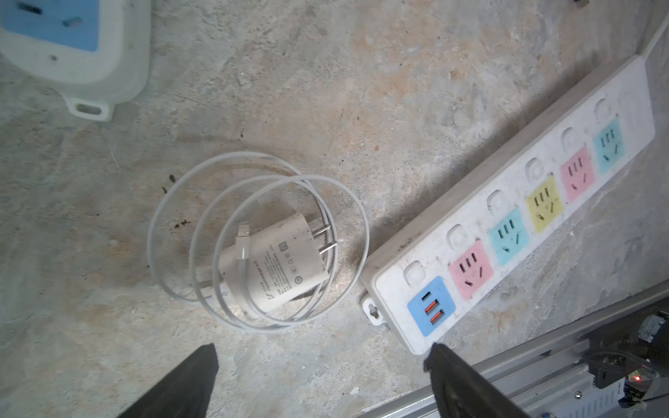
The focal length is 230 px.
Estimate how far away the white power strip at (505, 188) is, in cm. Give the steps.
Actual span ~ 8.3 cm
Opposite edges: (482, 163), (549, 234)
Span in the image = sqrt((549 - 482)**2 + (234 - 163)**2) = 98 px
Distance = focal length * actual span / span in the image = 230 * 8.3 / 98 = 19.5 cm
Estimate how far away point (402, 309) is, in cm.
17.1
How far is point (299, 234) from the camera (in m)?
0.15
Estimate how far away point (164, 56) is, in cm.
13.8
